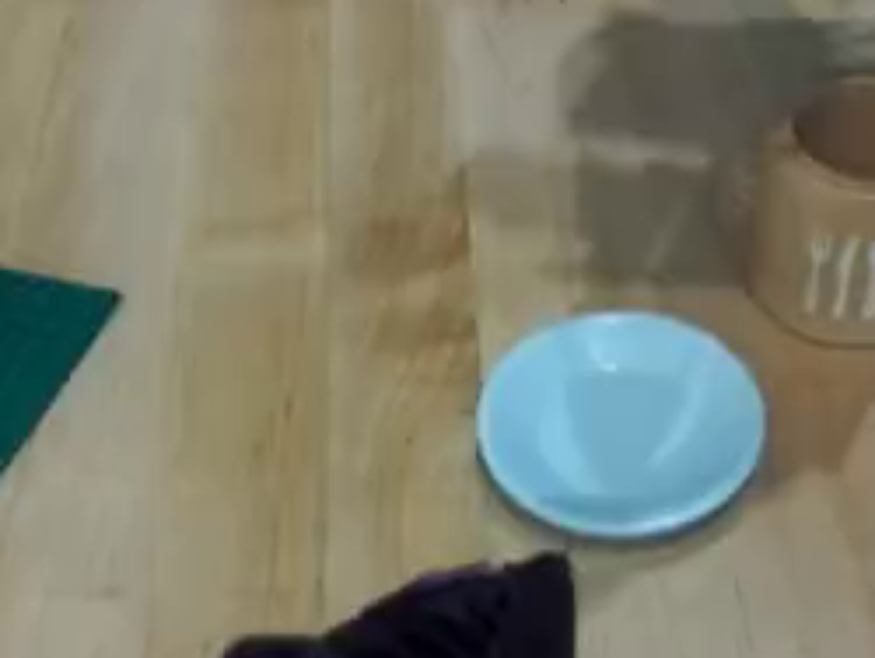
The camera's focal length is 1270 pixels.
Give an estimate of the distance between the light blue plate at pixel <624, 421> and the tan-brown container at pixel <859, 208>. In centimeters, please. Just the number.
8.6
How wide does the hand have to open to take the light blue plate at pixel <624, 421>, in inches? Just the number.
3.1
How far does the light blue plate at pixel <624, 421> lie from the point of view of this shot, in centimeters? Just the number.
36.0
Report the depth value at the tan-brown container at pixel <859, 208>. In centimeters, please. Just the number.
33.9
